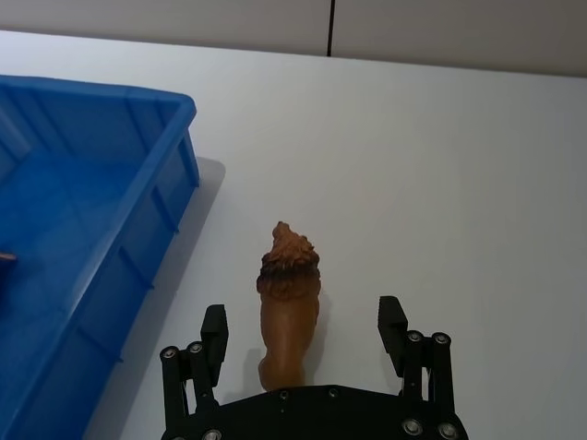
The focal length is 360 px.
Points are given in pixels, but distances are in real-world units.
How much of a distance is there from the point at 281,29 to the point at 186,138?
0.761ft

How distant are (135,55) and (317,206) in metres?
0.300

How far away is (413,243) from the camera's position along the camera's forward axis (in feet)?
0.875

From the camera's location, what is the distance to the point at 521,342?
222 millimetres

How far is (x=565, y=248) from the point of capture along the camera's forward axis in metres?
0.263

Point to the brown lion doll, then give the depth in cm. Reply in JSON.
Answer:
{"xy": [289, 303], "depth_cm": 17.5}

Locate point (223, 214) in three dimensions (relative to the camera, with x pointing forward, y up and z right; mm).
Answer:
(283, 4, -54)

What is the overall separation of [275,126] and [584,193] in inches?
10.57

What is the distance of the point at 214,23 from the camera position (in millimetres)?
418

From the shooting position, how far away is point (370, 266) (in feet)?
0.837

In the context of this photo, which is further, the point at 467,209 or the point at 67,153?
the point at 67,153

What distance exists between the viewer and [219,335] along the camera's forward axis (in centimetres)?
15.9

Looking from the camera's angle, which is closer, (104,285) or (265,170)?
(104,285)

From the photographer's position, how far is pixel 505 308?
0.236m

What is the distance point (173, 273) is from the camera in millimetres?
250

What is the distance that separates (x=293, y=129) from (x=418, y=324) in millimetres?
206

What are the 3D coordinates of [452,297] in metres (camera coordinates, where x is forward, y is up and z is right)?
(0.241, -0.052, 0.106)

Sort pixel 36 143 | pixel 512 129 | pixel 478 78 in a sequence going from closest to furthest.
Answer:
pixel 36 143
pixel 512 129
pixel 478 78
